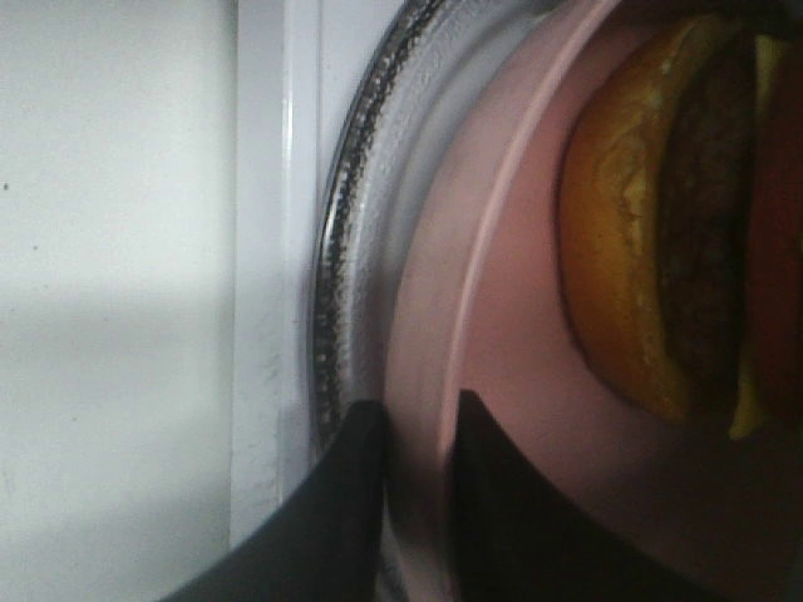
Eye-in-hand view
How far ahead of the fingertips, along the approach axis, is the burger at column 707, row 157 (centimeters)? 3.9
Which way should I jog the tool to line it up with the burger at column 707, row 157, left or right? right
